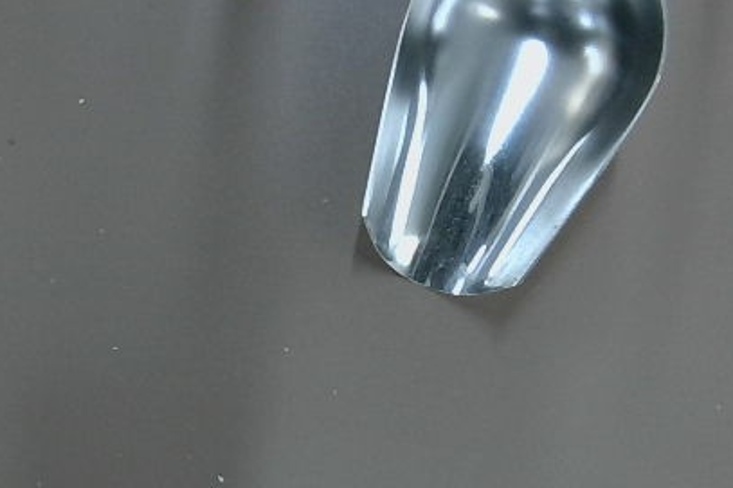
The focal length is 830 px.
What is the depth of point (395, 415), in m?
0.338
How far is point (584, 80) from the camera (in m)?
0.320
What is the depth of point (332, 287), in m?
0.342
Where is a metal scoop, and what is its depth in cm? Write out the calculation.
Pixel: (528, 58)
Endpoints: (397, 56), (639, 112)
Size in the image = sqrt((639 - 397)^2 + (112 - 56)^2) = 248 px
Actual size ≈ 9.5 cm
Depth = focal length * actual size / size in the image = 830 * 9.5 / 248 = 31.8 cm
